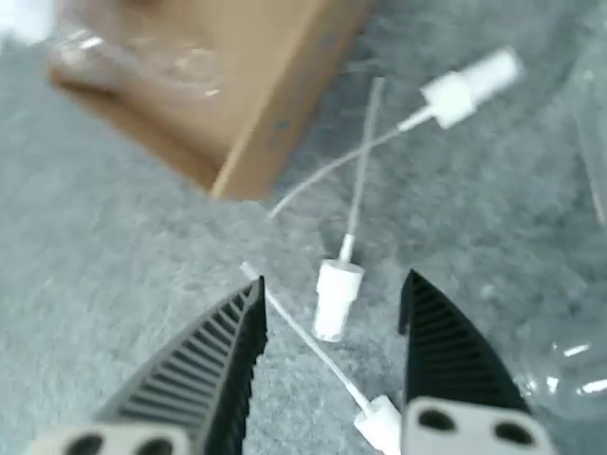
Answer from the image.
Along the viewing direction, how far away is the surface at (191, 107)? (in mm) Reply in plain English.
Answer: Looking through the camera, the surface at (191, 107) is about 291 millimeters away.
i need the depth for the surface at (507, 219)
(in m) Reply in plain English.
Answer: The estimated depth of the surface at (507, 219) from the camera is 0.213 meters.
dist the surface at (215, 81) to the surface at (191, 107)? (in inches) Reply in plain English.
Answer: The vector from the surface at (215, 81) to the surface at (191, 107) has a length of 1.0 inches.
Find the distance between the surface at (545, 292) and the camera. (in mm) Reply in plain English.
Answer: The surface at (545, 292) lies at roughly 213 millimeters from the camera.
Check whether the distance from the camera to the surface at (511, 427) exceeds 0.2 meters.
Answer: no
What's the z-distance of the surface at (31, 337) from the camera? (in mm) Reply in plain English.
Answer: The surface at (31, 337) lies at roughly 382 millimeters from the camera.
